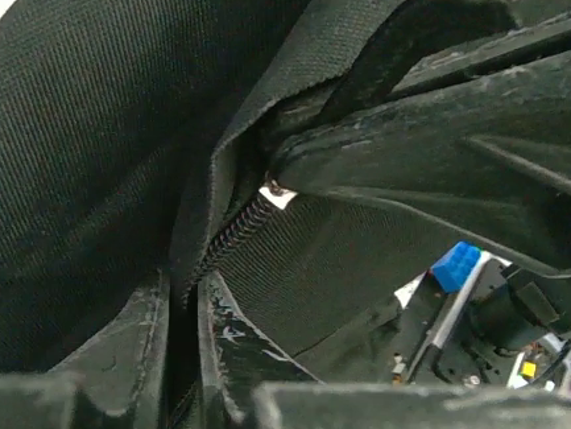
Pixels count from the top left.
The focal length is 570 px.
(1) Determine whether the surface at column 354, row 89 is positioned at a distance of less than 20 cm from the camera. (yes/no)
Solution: Yes.
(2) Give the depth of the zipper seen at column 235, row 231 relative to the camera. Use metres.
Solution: Looks like 0.131 m.
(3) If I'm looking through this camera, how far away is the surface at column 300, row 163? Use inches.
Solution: Maybe 4.4 in.
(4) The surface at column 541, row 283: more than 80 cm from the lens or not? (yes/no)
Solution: No.
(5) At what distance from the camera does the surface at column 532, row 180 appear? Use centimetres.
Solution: Close to 12.9 cm.
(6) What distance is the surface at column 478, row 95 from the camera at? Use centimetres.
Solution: 10.4 cm, roughly.
